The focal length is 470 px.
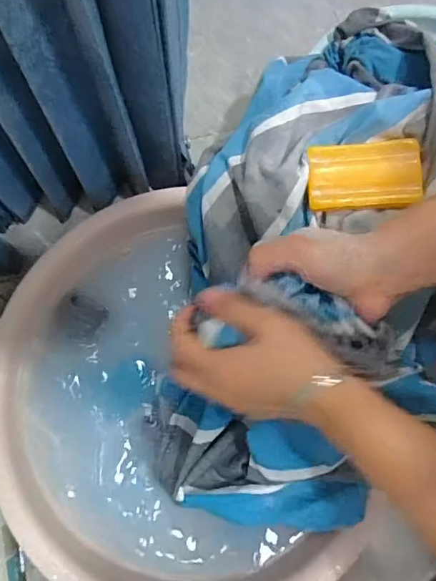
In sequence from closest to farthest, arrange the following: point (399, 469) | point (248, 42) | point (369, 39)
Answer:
point (399, 469) → point (369, 39) → point (248, 42)

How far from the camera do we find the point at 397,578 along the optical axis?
591mm

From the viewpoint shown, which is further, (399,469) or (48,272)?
(48,272)

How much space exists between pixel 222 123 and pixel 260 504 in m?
0.50

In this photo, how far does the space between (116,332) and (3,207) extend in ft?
0.74

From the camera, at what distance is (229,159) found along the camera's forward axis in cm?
46.5

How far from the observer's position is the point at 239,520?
0.46 metres

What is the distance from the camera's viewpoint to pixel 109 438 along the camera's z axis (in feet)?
1.58

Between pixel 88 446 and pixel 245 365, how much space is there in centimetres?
22.6

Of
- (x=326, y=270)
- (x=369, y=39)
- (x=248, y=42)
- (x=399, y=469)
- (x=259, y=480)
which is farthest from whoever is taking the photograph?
(x=248, y=42)

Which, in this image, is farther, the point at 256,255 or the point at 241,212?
the point at 241,212

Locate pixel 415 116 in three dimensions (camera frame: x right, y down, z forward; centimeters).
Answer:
(19.0, -16.9, 44.1)

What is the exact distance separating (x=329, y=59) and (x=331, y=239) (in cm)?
33.4

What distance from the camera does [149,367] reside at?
507 mm

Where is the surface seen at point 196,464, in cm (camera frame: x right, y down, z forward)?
(-2.1, 15.6, 46.4)

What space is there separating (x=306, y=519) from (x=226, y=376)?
0.649ft

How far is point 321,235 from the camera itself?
0.34 meters

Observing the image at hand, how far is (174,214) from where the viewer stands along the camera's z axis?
513 millimetres

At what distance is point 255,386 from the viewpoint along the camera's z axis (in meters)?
0.33

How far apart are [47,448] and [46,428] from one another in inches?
0.69

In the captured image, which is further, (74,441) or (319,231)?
(74,441)

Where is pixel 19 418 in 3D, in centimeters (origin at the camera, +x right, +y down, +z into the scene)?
(-18.7, 11.7, 46.3)

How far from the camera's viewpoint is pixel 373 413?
0.996 ft
